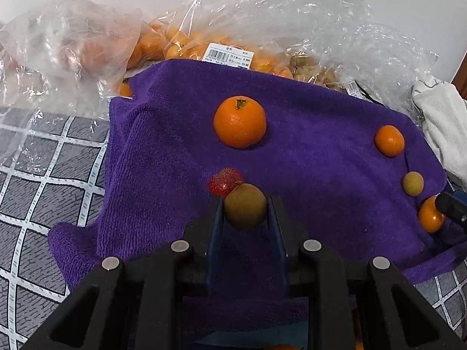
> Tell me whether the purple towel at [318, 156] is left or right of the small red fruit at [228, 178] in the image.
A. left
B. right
B
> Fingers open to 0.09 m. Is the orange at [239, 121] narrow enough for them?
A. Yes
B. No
A
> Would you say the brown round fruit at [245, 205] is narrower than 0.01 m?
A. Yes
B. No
B
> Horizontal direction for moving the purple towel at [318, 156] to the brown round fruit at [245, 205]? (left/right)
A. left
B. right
A
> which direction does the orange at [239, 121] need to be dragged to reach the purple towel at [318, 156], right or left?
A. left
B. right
B
